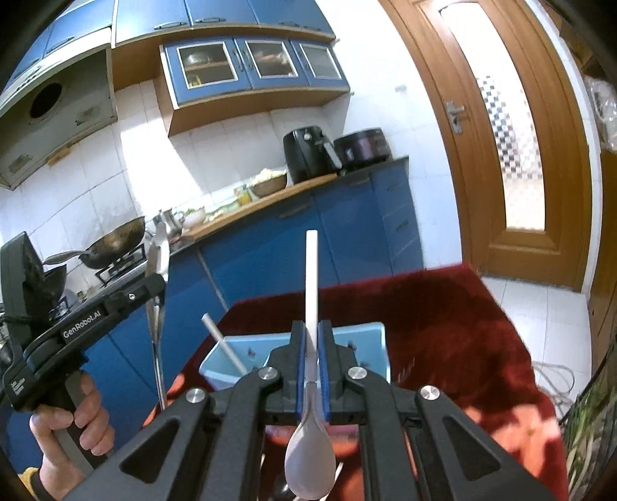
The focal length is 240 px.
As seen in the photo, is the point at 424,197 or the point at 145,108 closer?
the point at 145,108

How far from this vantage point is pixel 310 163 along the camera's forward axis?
1.072 metres

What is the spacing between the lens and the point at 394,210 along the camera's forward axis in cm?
121.6

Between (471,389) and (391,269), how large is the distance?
110.2 centimetres

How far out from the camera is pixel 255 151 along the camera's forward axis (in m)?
1.210

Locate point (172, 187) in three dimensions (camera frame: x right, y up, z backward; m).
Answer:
(-0.669, 0.393, -0.975)

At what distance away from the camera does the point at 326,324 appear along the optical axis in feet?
0.382

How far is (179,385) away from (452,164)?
1.459 metres

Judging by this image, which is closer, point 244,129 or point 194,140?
point 194,140

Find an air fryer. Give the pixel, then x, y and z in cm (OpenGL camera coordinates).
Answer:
(308,155), at (-0.3, 54.6, -105.9)

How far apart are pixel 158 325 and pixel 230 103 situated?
1104 mm

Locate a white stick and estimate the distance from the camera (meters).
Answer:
(223, 347), 0.257 meters

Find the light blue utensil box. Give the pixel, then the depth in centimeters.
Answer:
[369, 347], 21.2 centimeters

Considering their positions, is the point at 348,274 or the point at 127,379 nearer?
the point at 127,379

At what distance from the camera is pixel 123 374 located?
0.507 m

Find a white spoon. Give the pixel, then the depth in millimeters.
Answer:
(310, 462), 93 millimeters

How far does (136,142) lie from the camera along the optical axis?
2.664 ft

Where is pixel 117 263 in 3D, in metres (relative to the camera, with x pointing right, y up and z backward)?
(-0.715, 0.017, -0.666)

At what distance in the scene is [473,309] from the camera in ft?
0.935

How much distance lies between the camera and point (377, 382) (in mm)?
74

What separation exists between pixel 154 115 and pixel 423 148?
1481mm

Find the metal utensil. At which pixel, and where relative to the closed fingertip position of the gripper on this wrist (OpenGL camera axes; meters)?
(159, 347), offset (-0.134, -0.034, -0.041)
